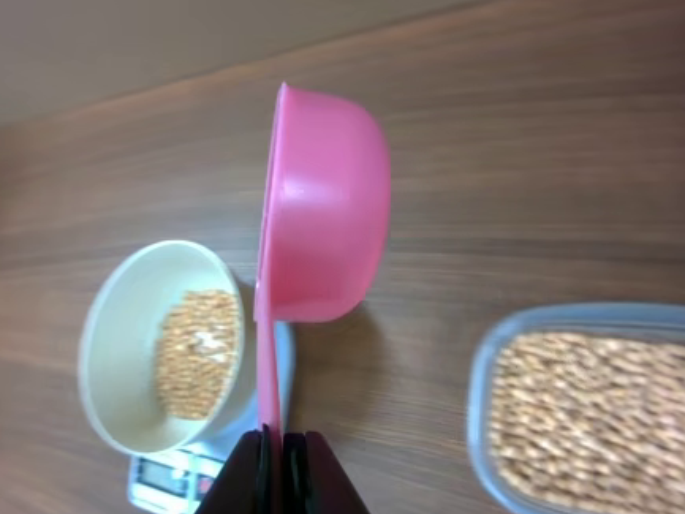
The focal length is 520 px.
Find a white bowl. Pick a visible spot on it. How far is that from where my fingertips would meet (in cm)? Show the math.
Where the fingertips would meet: at (283, 456), depth: about 9.5 cm
White bowl: at (174, 268), depth: about 44.3 cm
Ahead = object depth - fingertip depth = 44.3 - 9.5 = 34.8 cm
Right of the fingertips: about -9.4 cm
Down from the fingertips: about -3.5 cm
Distance = sqrt(ahead^2 + right^2 + down^2) = sqrt(34.8^2 + (-9.4)^2 + (-3.5)^2) = 36.2 cm
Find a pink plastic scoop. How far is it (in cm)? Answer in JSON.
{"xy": [329, 166], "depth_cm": 13.0}
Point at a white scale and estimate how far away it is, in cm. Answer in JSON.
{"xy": [171, 476], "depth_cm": 45.6}
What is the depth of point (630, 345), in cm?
28.2
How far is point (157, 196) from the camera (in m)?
0.606
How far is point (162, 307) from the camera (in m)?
0.470
